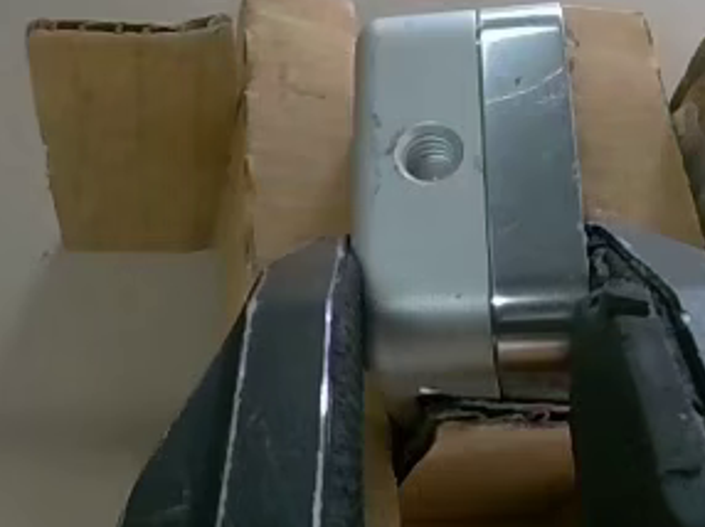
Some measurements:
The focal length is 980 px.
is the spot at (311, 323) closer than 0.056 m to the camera No.
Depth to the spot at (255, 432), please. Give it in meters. 0.068
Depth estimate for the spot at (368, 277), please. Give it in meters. 0.092
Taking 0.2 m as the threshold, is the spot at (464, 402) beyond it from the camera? No.
